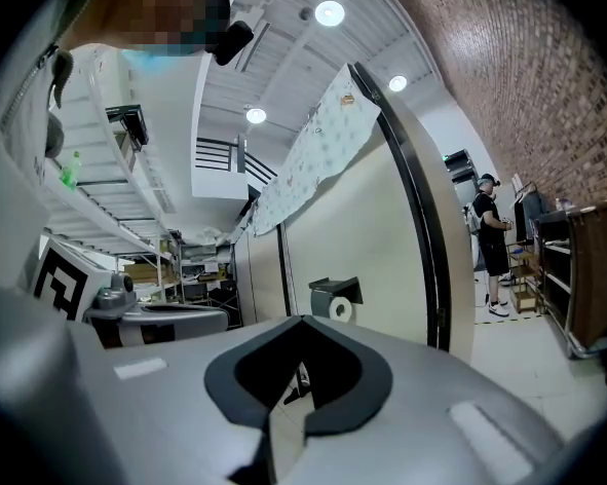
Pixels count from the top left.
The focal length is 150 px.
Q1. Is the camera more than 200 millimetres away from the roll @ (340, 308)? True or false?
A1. true

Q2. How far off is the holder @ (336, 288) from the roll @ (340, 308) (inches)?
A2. 3.1 inches

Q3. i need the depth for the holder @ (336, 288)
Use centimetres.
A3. 45.9 centimetres

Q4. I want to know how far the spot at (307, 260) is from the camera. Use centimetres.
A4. 83.2 centimetres

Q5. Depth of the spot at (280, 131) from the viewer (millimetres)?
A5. 4360 millimetres

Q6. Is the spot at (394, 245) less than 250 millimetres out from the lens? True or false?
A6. false

